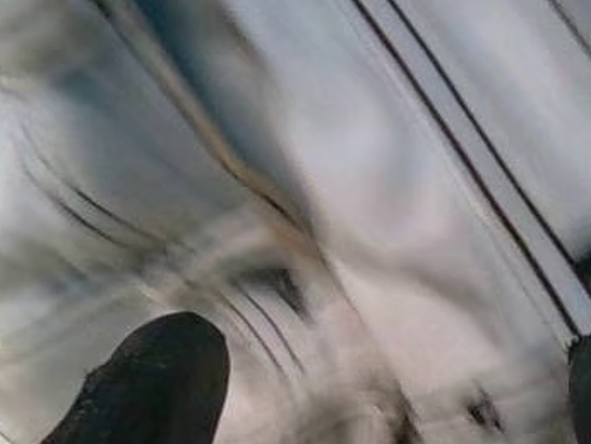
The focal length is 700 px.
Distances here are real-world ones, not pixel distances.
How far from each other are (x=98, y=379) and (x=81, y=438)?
1.3cm

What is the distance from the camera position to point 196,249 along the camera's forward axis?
0.458ft

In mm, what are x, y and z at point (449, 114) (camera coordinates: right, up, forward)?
(26, 18, 121)

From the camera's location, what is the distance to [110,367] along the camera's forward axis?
82 mm

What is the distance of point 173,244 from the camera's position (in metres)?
0.144

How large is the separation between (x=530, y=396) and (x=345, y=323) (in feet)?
0.113

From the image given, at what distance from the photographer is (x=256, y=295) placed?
0.432 feet

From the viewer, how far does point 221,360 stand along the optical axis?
0.097 meters

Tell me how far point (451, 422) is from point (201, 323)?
2.02 inches

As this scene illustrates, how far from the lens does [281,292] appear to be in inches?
5.08

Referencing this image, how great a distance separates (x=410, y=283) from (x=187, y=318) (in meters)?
0.041

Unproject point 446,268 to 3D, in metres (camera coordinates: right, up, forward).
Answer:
(0.025, -0.008, 0.116)

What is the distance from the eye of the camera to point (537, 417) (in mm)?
110

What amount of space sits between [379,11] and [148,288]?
0.247 feet

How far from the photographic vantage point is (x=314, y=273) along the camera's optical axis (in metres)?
0.127

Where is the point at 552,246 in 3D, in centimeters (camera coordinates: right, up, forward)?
(4.2, -0.4, 11.2)

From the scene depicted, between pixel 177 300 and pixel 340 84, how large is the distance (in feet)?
0.182

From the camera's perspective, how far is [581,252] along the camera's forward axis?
0.111 meters
